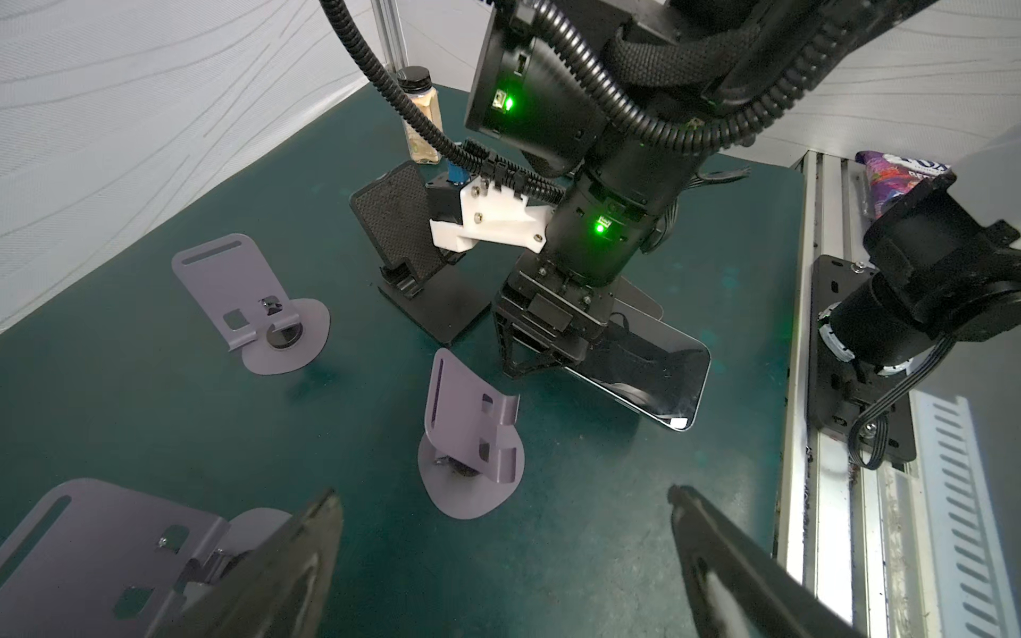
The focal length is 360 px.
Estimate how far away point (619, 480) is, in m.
0.28
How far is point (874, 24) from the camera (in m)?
0.11
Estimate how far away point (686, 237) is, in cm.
42.0
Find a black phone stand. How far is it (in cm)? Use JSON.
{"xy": [409, 260], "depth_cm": 32.6}
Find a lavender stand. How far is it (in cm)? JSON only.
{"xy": [476, 442], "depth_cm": 22.8}
